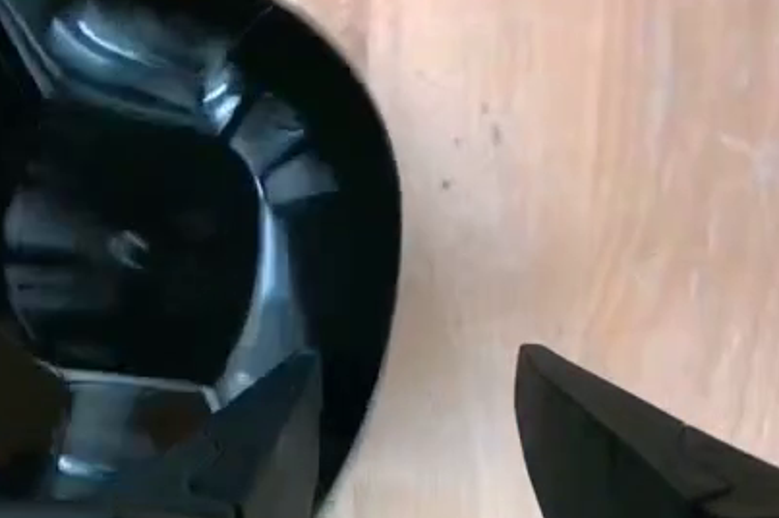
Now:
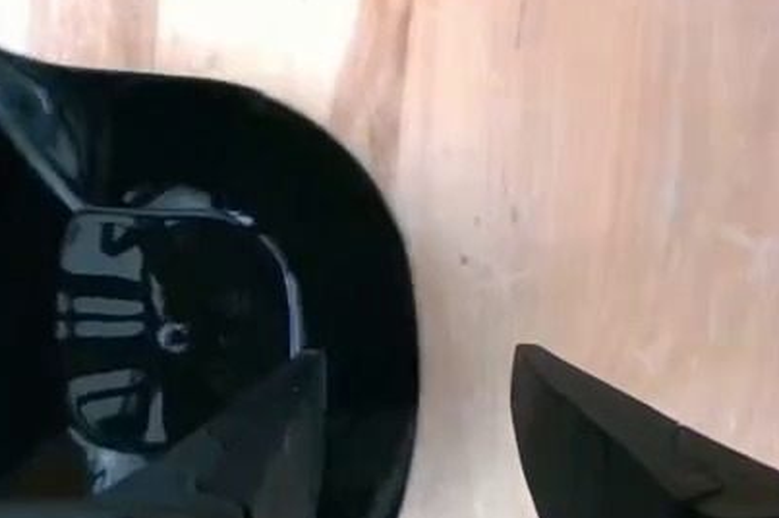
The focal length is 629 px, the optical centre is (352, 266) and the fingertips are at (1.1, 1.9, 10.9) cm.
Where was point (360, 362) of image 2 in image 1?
[339, 297]
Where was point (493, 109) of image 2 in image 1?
[467, 22]
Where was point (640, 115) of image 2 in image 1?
[626, 16]
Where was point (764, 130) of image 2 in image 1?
[759, 28]
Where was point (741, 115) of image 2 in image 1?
[733, 11]
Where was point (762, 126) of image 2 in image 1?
[757, 24]
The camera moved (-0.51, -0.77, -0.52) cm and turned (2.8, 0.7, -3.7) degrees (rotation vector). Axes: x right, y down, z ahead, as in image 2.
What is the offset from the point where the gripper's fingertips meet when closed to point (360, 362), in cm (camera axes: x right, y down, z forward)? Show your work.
Match in image 1: (339, 297)
Lens distortion: small
With the camera's turn undone = (339, 297) rotated by (-2.8, -0.7, 3.7) degrees = (328, 327)
Shift in y = 327 - 362 = -35 px
Pixels from centre = 327 - 266 = 61 px
Depth = (focal length * move down - pixels from centre * move ahead) / shift = (629 * (-0.77) - 61 * (-0.52)) / (-35) = (-484.33 - (-31.72)) / (-35) = -452.61 / (-35) = 12.9 cm
Right of the camera = (x - centre x) * depth / focal length = (360 - 352) * 12.9 / 629 = 0.2 cm
Down from the camera = (y - centre y) * depth / focal length = (362 - 266) * 12.9 / 629 = 2.0 cm
From the fingertips = (right, down, depth) - fingertips = (0.2, 2.0, 12.9) - (1.1, 1.9, 10.9) = (-0.9, 0.1, 2.0) cm
If I closed now, would that point be between the fingertips? no
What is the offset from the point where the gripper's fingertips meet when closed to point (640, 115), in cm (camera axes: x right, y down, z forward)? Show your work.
Match in image 1: (626, 16)
Lens distortion: small
With the camera's turn undone = (626, 16) rotated by (-2.8, -0.7, 3.7) degrees = (627, 70)
Shift in y = 70 - 115 = -45 px
Pixels from centre = 70 - 266 = -196 px
Depth = (focal length * move down - pixels from centre * move ahead) / shift = (629 * (-0.77) - (-196) * (-0.52)) / (-45) = (-484.33 - 101.92) / (-45) = -586.25 / (-45) = 13.0 cm
Right of the camera = (x - centre x) * depth / focal length = (640 - 352) * 13.0 / 629 = 6.0 cm
Down from the camera = (y - centre y) * depth / focal length = (115 - 266) * 13.0 / 629 = -3.1 cm
From the fingertips = (right, down, depth) - fingertips = (6.0, -3.1, 13.0) - (1.1, 1.9, 10.9) = (4.9, -5.0, 2.1) cm
If I closed now, would that point be between the fingertips? no
